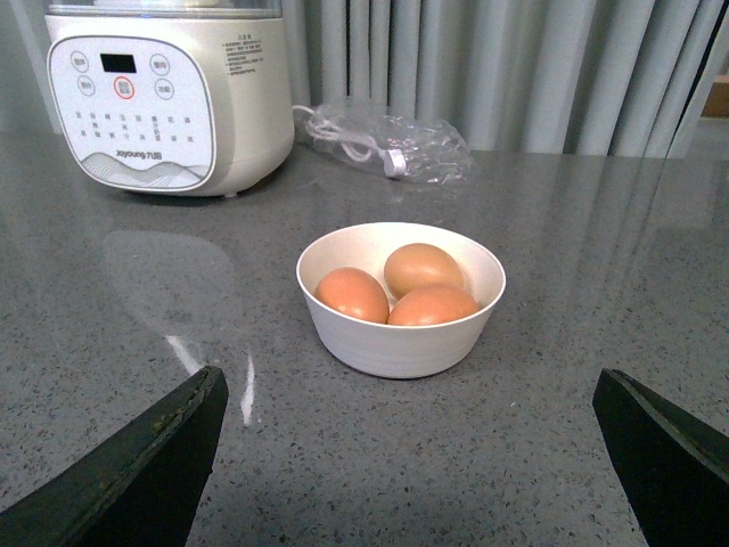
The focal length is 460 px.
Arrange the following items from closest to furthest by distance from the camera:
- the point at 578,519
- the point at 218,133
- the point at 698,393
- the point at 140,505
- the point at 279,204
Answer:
the point at 140,505
the point at 578,519
the point at 698,393
the point at 218,133
the point at 279,204

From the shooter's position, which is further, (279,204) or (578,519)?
(279,204)

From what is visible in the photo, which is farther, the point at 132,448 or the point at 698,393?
the point at 698,393

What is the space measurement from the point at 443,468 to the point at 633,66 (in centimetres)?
63.0

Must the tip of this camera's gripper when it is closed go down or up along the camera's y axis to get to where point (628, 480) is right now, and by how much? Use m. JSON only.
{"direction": "down", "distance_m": 0.018}

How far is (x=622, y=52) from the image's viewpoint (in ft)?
1.908

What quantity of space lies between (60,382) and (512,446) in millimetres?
237

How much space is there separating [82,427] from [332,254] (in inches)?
6.42

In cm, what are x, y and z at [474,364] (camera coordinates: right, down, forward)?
(6.3, 4.9, 26.1)

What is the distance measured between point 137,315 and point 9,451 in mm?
108

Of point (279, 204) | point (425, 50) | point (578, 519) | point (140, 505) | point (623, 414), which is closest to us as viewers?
point (140, 505)

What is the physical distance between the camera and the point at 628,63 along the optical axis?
58.6 centimetres

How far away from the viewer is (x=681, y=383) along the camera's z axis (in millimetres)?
249

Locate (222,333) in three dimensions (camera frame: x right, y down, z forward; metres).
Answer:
(-0.089, 0.034, 0.282)

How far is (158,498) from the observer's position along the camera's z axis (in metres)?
0.074

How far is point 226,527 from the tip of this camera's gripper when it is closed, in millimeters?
125

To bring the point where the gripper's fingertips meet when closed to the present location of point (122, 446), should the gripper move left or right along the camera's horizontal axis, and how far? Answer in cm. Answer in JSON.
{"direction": "left", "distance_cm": 4.6}

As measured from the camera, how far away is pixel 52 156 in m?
0.608

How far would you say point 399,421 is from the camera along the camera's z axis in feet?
0.737

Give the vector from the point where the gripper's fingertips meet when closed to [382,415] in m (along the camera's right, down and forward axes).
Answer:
(0.001, 0.046, 0.127)

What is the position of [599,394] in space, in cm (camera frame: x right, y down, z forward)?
(5.2, 2.6, 10.0)

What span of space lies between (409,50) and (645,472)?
0.606 metres

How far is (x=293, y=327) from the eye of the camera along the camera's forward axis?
0.946ft

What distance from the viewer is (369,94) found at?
2.059 ft

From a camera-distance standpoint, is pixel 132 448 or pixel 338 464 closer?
pixel 132 448

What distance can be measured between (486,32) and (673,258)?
0.379 metres

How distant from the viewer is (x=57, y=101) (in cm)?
40.0
